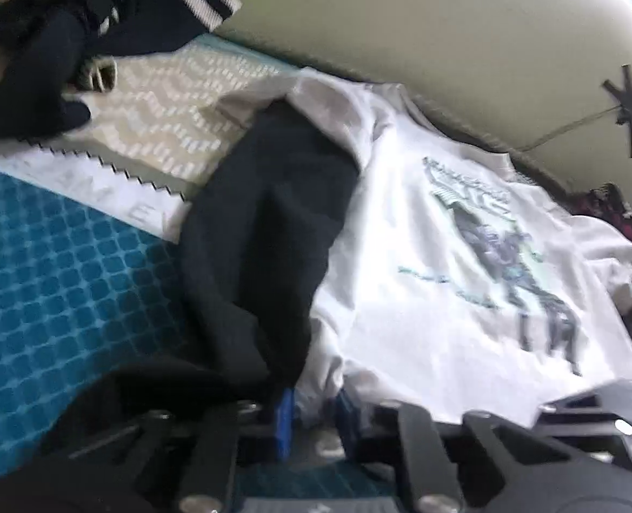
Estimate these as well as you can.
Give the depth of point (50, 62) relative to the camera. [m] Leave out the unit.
0.190
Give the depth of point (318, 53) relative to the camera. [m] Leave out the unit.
0.528
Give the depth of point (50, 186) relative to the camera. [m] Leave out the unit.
0.195
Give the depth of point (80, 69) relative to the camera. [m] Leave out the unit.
0.254
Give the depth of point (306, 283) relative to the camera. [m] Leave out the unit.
0.182
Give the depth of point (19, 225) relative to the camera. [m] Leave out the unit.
0.170
